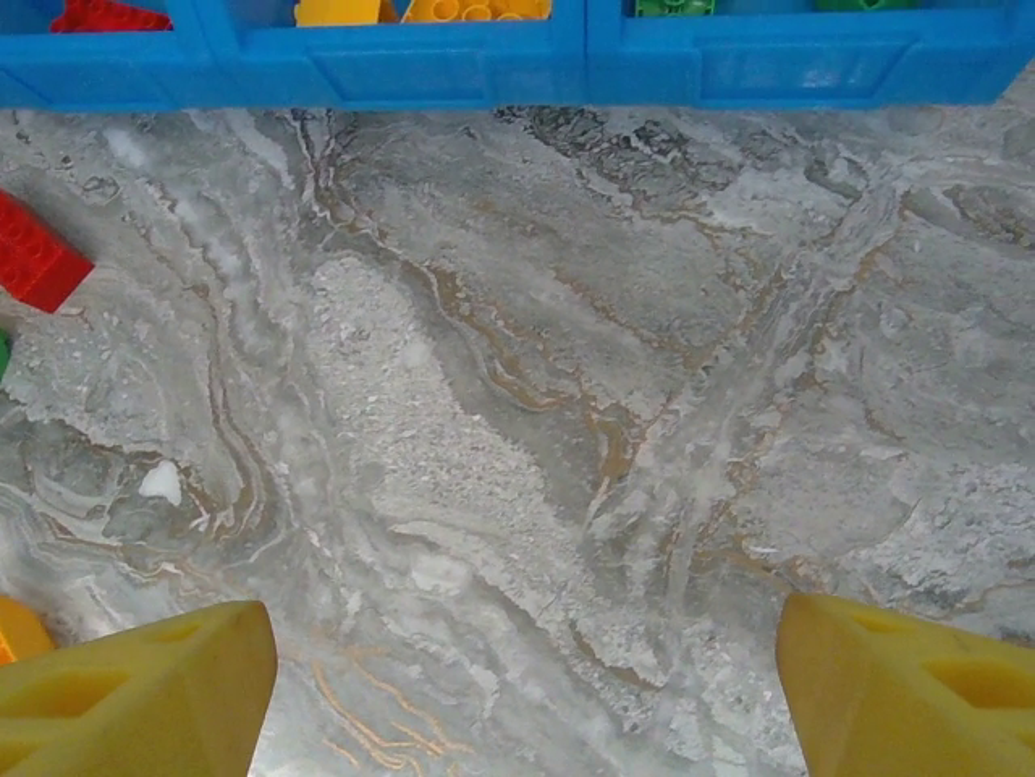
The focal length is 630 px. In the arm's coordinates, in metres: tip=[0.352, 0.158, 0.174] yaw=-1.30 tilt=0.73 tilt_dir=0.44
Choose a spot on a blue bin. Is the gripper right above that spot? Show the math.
Blue bin: at (764, 52)
Where the gripper would land: (587, 592)
Error right in the image: about 0.076 m
Error up in the image: about 0.185 m
Image right, in the arm's axes = (cos(yaw), sin(yaw)) = (cos(-1.30), sin(-1.30)) = (0.267, -0.964)
Image up, in the arm's axes = (-sin(yaw), cos(yaw)) = (0.964, 0.267)
Move = error right * image right + error up * image up = 0.076 * (0.267, -0.964) + 0.185 * (0.964, 0.267) = (0.199, -0.024) m
Target = tip + move = (0.352, 0.158) + (0.199, -0.024) = (0.551, 0.134) m
Length of the move = sqrt(0.199^2 + (-0.024)^2) = 0.200 m
Lined up (within 0.02 m)? 0.200 >= 0.02, so no
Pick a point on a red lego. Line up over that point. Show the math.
Red lego: at (41, 267)
Where the gripper would land: (587, 592)
Error right in the image: about -0.245 m
Error up in the image: about 0.148 m
Image right, in the arm's axes = (cos(yaw), sin(yaw)) = (cos(-1.30), sin(-1.30)) = (0.267, -0.964)
Image up, in the arm's axes = (-sin(yaw), cos(yaw)) = (0.964, 0.267)
Move = error right * image right + error up * image up = -0.245 * (0.267, -0.964) + 0.148 * (0.964, 0.267) = (0.077, 0.276) m
Target = tip + move = (0.352, 0.158) + (0.077, 0.276) = (0.429, 0.434) m
Length of the move = sqrt(0.077^2 + 0.276^2) = 0.287 m
Already lined up (within 0.02 m)? 0.287 >= 0.02, so no
